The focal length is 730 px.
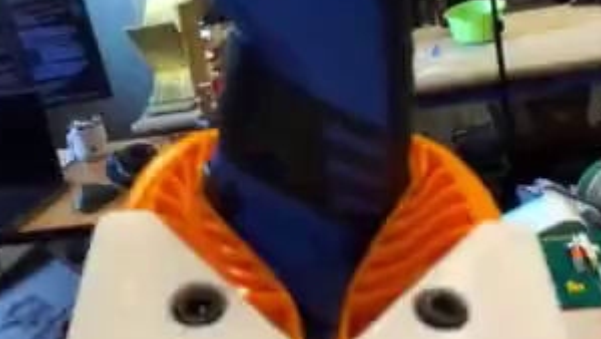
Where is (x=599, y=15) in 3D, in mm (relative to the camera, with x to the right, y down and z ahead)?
(1096, -566, 2643)

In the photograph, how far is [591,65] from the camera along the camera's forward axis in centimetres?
214.2

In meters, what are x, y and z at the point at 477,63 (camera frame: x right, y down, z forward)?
(0.563, -0.339, 2.308)

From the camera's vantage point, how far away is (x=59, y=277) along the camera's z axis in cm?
109.0

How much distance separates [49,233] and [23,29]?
635mm

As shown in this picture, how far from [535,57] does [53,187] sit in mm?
1467

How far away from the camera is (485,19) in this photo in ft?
8.253

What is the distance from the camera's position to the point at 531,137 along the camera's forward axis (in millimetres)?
2474

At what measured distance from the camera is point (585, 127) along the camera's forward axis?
2482 mm

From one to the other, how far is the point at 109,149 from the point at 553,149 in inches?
54.89

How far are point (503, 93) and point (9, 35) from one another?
1426 mm

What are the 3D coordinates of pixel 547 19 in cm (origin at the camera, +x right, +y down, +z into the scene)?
(93.4, -56.9, 273.0)

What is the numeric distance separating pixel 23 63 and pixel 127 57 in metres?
1.333

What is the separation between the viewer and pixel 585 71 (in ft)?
7.060

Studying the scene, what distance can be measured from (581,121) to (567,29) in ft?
1.068

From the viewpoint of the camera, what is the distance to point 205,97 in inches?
93.86

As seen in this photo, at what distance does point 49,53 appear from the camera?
1951 millimetres

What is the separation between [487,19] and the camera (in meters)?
2.515
